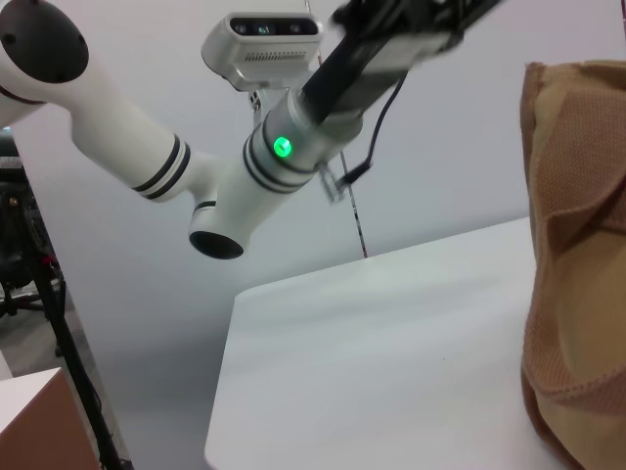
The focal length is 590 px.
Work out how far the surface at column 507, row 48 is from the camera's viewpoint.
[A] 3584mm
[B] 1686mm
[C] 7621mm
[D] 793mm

[D] 793mm

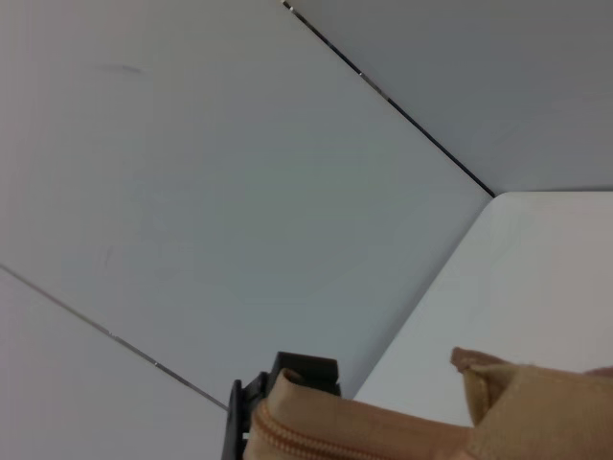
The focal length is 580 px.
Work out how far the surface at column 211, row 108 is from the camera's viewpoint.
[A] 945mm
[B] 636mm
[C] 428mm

[B] 636mm

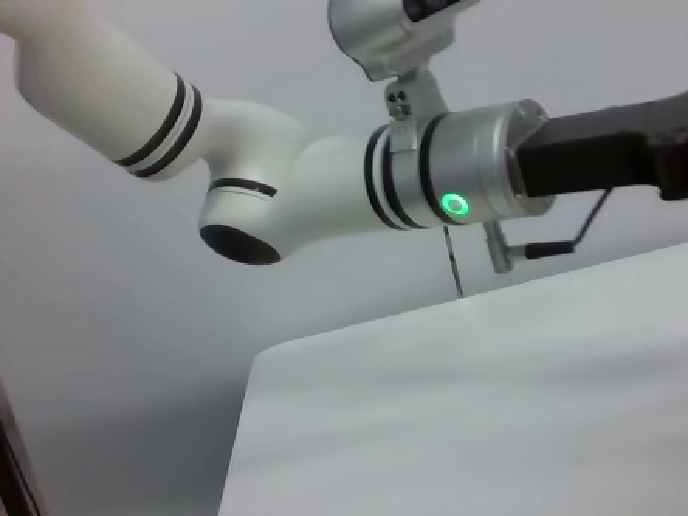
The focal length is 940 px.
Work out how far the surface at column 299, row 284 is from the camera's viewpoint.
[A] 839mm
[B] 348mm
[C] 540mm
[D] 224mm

[A] 839mm

